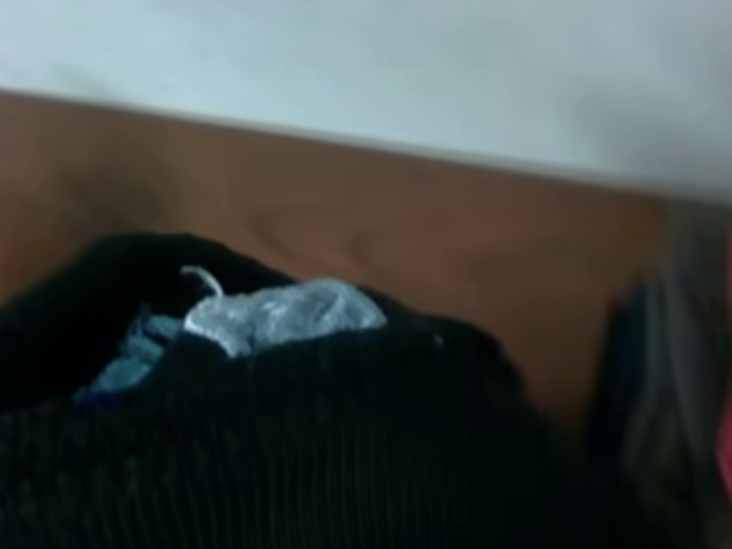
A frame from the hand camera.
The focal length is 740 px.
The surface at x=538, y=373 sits 0.54 metres from the camera.
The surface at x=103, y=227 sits 0.69 metres from the camera.
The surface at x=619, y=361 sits 0.50 metres from the camera.
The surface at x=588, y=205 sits 0.60 metres from the camera.
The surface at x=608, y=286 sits 0.56 metres from the camera.
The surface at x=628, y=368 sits 0.48 metres from the camera.
